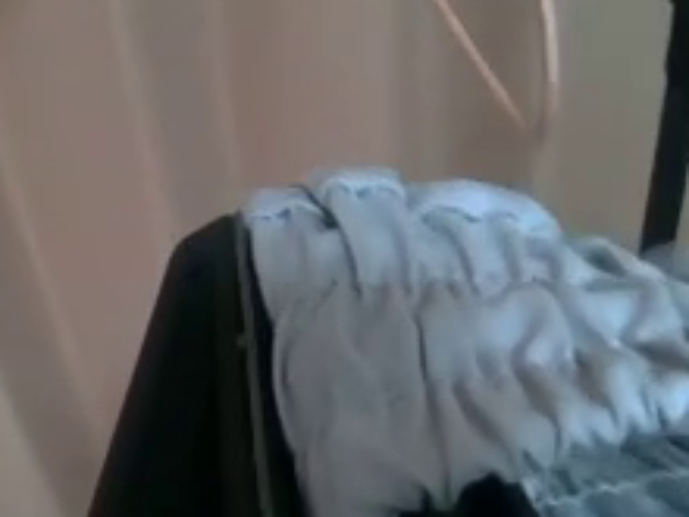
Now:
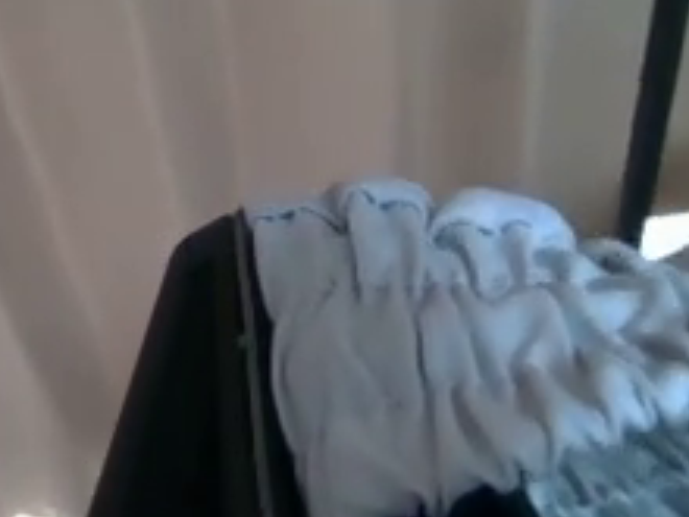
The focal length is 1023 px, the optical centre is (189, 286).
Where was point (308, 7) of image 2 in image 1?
[317, 128]
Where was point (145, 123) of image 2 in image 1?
[156, 240]
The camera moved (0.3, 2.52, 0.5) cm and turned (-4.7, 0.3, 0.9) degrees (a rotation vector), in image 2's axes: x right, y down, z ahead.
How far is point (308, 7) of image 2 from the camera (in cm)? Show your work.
In image 1: (317, 128)
Lens distortion: small
With the camera's turn undone = (317, 128) rotated by (4.7, -0.3, -0.9) degrees = (310, 39)
Disparity in y = 39 − 7 = 32 px
Pixels from centre = 39 − 286 = -247 px
Depth = (focal length × move down − pixels from centre × move ahead) ÷ disparity = (1023 × 2.52 − (-247) × 0.5) ÷ 32 = (2577.96 − (-123.5)) ÷ 32 = 2701.46 ÷ 32 = 84.4 cm
